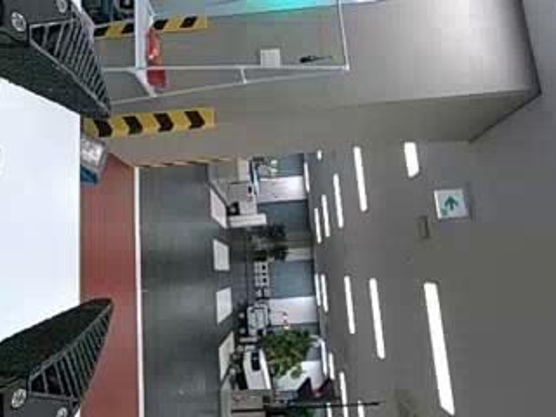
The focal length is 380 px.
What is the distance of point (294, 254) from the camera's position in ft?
40.99

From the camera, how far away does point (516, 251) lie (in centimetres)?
256.3

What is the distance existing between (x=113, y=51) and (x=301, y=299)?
10.88 metres

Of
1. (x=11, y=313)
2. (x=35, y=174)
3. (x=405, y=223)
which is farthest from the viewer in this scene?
(x=405, y=223)

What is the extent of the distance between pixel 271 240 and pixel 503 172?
10178mm

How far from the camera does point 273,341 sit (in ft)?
29.38

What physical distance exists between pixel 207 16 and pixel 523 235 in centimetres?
244.5

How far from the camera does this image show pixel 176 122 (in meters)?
2.23

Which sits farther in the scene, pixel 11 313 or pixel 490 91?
pixel 490 91

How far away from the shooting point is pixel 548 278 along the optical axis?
2.29 meters

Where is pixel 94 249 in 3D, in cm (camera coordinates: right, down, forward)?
(-113.9, 25.4, 227.9)

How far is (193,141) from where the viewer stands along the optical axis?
8.260 feet

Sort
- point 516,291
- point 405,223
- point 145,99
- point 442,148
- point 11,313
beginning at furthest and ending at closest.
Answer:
point 405,223 > point 442,148 > point 516,291 > point 145,99 > point 11,313

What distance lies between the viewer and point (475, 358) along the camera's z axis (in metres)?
3.22

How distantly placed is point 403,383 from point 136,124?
15.953 ft

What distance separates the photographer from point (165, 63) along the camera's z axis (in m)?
2.26

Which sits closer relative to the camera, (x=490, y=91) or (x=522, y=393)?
(x=490, y=91)

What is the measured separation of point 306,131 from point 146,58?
1.08m

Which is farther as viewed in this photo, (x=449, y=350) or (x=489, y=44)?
(x=449, y=350)

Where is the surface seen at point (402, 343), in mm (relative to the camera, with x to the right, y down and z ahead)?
(1654, 1805, 5128)

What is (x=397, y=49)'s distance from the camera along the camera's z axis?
2270 millimetres

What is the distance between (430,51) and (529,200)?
43.70 inches

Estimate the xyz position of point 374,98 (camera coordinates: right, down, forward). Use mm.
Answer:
(556, -641, 2215)
